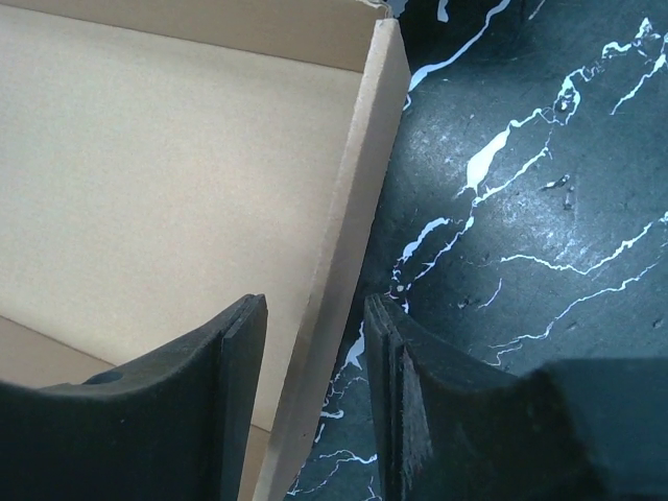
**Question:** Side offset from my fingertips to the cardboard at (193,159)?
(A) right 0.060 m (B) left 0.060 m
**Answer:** B

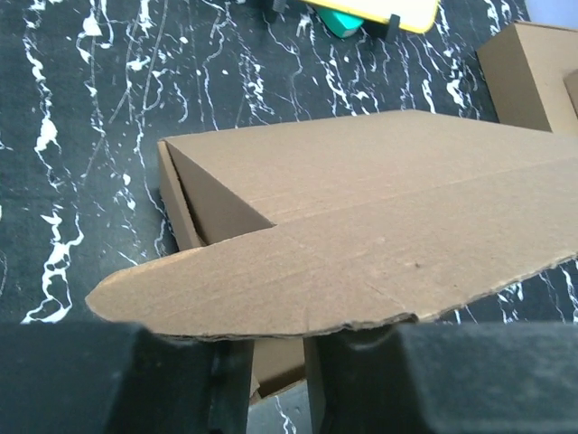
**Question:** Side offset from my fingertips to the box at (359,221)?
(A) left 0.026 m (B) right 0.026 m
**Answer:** B

